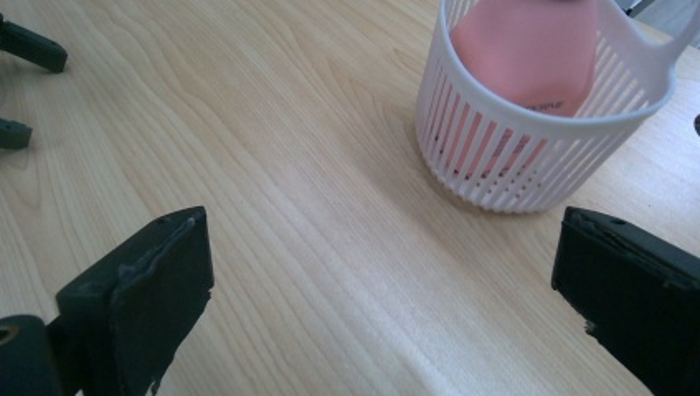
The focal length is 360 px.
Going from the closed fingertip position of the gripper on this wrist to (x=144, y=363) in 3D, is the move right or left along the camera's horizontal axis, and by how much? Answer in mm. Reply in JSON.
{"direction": "left", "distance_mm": 45}

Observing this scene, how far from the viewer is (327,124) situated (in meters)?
0.267

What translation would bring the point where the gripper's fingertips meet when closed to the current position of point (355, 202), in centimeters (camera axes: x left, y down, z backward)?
(0.5, -0.4, -11.8)

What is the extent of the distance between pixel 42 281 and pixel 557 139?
0.913 feet

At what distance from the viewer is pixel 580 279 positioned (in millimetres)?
82

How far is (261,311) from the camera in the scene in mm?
194

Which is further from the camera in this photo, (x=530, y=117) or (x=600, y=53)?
(x=600, y=53)

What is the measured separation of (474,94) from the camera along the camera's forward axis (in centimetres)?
15.5

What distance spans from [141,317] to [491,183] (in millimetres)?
178

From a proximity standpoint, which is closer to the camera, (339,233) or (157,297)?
(157,297)

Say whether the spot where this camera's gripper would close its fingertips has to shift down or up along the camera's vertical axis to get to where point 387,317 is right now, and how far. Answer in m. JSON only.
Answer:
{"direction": "down", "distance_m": 0.058}

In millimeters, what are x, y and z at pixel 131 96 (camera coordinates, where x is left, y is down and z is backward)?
(174, -81, -285)

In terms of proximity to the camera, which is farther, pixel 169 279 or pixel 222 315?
pixel 222 315

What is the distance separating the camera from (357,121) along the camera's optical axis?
268mm

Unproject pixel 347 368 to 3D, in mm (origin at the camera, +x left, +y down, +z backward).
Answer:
(1, 86, -179)

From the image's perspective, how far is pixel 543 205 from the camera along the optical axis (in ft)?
0.688

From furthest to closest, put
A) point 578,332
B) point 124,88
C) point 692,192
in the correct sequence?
point 124,88 → point 692,192 → point 578,332

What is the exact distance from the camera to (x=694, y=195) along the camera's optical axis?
0.762 feet

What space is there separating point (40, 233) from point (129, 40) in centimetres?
19.5

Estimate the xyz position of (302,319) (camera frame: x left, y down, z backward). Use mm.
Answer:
(25, 65, -191)

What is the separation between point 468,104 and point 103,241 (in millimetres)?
222

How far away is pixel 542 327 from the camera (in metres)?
0.189

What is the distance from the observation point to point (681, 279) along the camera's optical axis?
61mm

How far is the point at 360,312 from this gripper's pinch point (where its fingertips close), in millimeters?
98

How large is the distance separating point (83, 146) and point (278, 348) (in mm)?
208

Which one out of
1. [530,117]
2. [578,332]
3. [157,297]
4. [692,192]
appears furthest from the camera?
[692,192]

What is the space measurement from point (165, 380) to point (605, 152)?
0.779 ft
